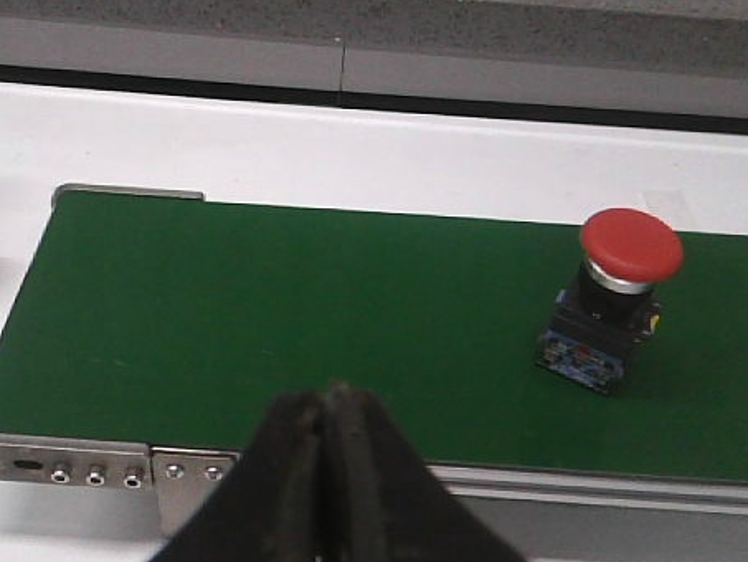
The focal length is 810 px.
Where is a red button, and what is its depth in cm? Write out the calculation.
Position in the image: (633, 245)
Edges: (583, 245), (681, 245)
Span in the image = 681 − 583 = 98 px
Actual span ≈ 3.7 cm
Distance = focal length × actual span ÷ span in the image = 810 × 3.7 ÷ 98 = 30.6 cm
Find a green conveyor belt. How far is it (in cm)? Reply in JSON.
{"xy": [167, 313], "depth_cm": 37.0}
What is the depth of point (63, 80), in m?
0.62
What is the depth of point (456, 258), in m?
0.41
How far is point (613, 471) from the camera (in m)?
0.32
